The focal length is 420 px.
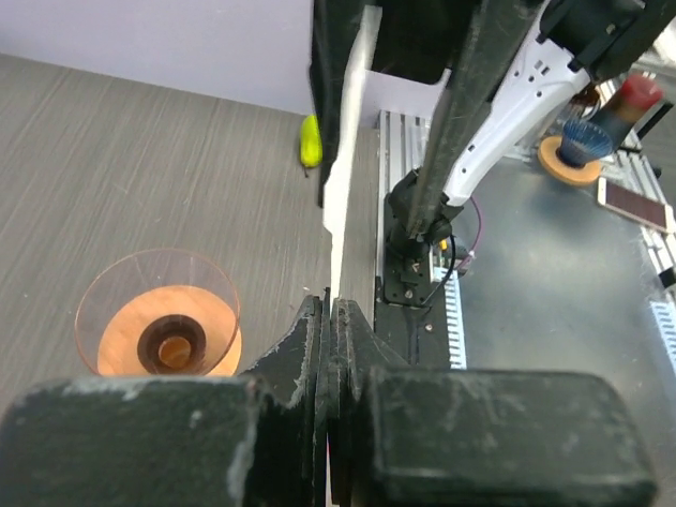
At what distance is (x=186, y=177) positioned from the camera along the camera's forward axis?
64.8cm

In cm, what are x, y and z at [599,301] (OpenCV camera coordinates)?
(42.0, 7.8, 66.7)

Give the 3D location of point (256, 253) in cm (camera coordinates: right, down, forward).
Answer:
(-11.6, 0.0, 59.9)

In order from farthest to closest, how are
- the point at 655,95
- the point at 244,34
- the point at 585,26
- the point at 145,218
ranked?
1. the point at 655,95
2. the point at 244,34
3. the point at 145,218
4. the point at 585,26

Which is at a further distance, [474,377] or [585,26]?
[585,26]

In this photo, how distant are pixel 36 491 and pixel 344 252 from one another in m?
0.601

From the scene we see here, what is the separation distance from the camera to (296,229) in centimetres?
63.4

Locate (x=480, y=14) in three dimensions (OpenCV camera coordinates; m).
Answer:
(0.044, -0.074, 0.130)

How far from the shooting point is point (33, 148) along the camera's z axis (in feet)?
2.053

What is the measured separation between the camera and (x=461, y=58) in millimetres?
137

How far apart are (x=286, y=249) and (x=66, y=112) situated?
43.0cm

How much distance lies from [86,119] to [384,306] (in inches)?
21.99

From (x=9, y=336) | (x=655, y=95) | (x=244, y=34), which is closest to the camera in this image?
(x=9, y=336)

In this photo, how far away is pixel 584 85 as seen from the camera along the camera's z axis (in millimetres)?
418

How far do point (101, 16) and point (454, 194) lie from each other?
634 millimetres

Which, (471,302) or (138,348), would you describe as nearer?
(138,348)

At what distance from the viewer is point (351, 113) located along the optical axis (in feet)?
0.482

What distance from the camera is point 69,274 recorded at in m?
0.532

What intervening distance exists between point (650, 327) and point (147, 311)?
0.729m

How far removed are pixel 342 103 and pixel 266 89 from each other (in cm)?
67.2

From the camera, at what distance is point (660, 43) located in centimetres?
110.9

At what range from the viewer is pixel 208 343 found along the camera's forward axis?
378 millimetres
